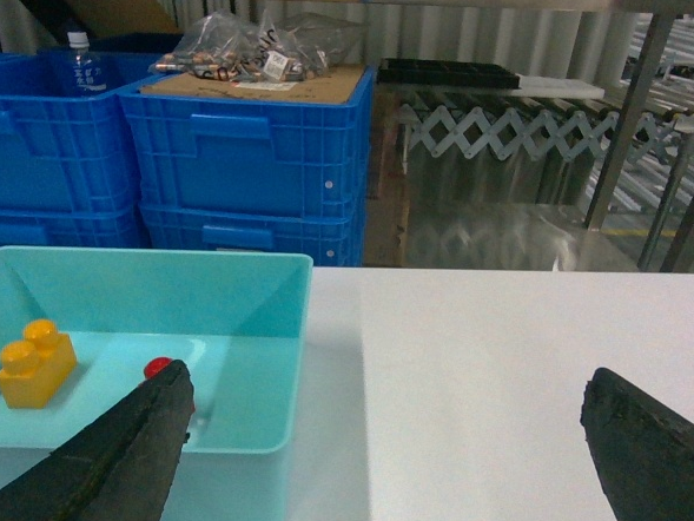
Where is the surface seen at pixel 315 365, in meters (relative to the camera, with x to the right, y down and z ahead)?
(-0.032, 0.106, 0.470)

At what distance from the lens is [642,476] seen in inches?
3.23

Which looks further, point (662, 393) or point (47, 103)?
point (47, 103)

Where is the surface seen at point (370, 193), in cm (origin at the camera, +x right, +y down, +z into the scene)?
(5.2, -15.1, 108.5)

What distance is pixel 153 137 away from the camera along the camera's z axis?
642 mm

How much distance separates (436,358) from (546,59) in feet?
6.469

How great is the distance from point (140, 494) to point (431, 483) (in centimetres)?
33.1

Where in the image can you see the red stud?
[158, 367]

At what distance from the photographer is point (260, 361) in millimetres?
468

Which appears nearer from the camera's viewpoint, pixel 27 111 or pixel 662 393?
pixel 662 393

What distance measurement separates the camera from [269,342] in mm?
494

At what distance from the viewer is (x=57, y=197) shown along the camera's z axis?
25.53 inches

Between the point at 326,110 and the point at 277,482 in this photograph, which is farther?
the point at 326,110

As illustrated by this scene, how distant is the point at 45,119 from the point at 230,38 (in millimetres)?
335

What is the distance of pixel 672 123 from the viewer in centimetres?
155.0

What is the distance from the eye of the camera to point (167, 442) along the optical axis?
0.087 metres

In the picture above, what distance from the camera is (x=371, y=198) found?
1.090 metres

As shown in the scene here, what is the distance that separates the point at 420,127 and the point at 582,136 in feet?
1.759
